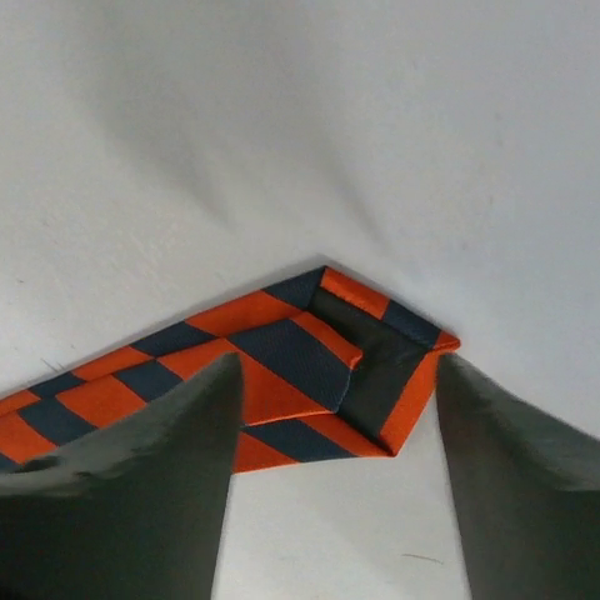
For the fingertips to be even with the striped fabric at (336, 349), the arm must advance 1.7cm.
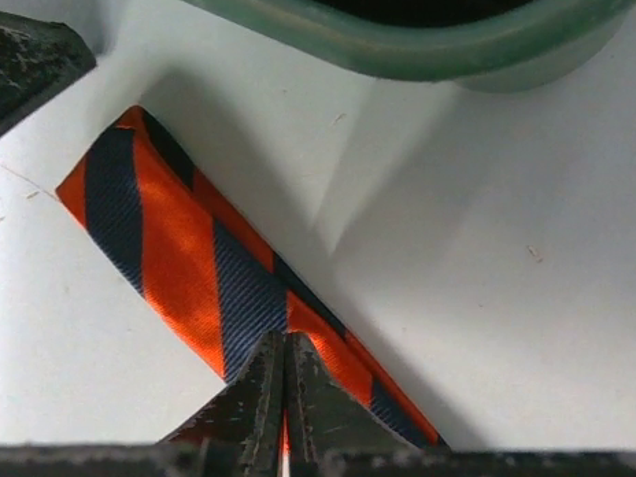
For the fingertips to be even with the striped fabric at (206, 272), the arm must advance 1.9cm.
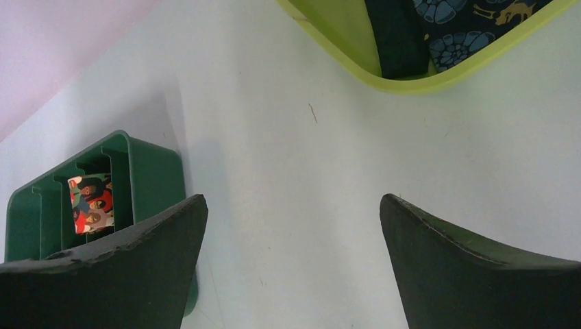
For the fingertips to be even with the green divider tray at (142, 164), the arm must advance 13.6cm.
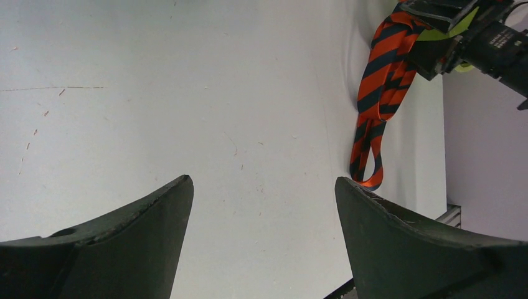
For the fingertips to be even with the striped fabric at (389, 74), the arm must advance 28.2cm.
